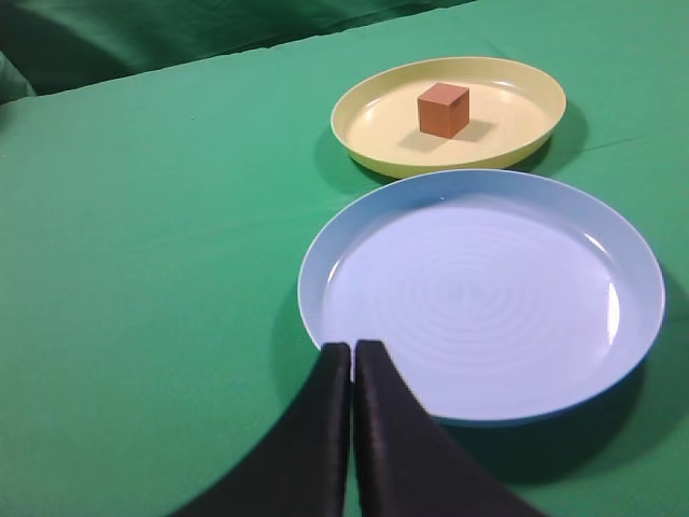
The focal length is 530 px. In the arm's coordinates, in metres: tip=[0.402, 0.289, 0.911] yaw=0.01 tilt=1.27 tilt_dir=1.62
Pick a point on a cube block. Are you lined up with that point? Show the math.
Cube block: at (444, 109)
Spot straight below the gripper: below the picture
Offset right in the picture ≈ 0.067 m
Offset up in the picture ≈ 0.340 m
Picture right, in the arm's axes = (cos(yaw), sin(yaw)) = (cos(0.01), sin(0.01)) = (1.000, 0.010)
Picture up, in the arm's axes = (-sin(yaw), cos(yaw)) = (-0.010, 1.000)
Move = offset right · picture right + offset up · picture up = 0.067 · (1.000, 0.010) + 0.340 · (-0.010, 1.000) = (0.064, 0.341) m
Target = tip + move = (0.402, 0.289) + (0.064, 0.341) = (0.466, 0.630) m
Distance to move = √(0.064² + 0.341²) = 0.347 m
Lined up (within 0.02 m)? 0.347 ≥ 0.02, so no
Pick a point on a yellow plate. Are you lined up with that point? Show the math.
Yellow plate: at (366, 129)
Spot straight below the gripper: below the picture
Offset right in the picture ≈ 0.001 m
Offset up in the picture ≈ 0.371 m
Picture right, in the arm's axes = (cos(yaw), sin(yaw)) = (cos(0.01), sin(0.01)) = (1.000, 0.010)
Picture up, in the arm's axes = (-sin(yaw), cos(yaw)) = (-0.010, 1.000)
Move = offset right · picture right + offset up · picture up = 0.001 · (1.000, 0.010) + 0.371 · (-0.010, 1.000) = (-0.003, 0.371) m
Target = tip + move = (0.402, 0.289) + (-0.003, 0.371) = (0.399, 0.660) m
Distance to move = √((-0.003)² + 0.371²) = 0.371 m
Lined up (within 0.02 m)? 0.371 ≥ 0.02, so no
